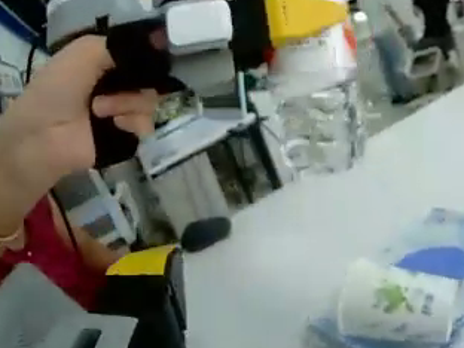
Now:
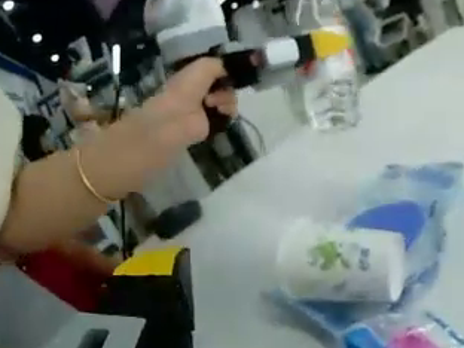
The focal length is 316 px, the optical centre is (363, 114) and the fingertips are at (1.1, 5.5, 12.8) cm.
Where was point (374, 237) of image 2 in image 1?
[435, 283]
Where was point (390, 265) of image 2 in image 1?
[448, 310]
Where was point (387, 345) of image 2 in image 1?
out of view
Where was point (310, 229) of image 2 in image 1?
[372, 271]
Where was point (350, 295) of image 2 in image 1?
[408, 336]
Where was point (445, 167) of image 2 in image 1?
out of view
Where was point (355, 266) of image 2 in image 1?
[419, 311]
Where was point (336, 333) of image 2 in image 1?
out of view
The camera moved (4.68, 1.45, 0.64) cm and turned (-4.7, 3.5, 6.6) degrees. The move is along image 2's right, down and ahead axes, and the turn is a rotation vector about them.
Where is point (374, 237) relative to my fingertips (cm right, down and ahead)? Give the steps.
Same point in image 1: (435, 283)
Lens distortion: too large to triangulate
Depth ≈ 20.6 cm
Right of the camera ≈ 0.7 cm
Down from the camera ≈ 8.5 cm
From the fingertips = (right, down, depth) − fingertips = (0.7, 8.5, 20.6) − (1.1, 5.5, 12.8) = (-0.4, 3.0, 7.8) cm
Would closing now pinch that exact spot? no
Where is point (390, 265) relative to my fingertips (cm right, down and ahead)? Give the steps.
Same point in image 1: (448, 310)
Lens distortion: too large to triangulate
Depth ≈ 19.1 cm
Right of the camera ≈ 1.8 cm
Down from the camera ≈ 10.0 cm
From the fingertips = (right, down, depth) − fingertips = (1.8, 10.0, 19.1) − (1.1, 5.5, 12.8) = (0.7, 4.5, 6.3) cm
Would closing now pinch that exact spot? no
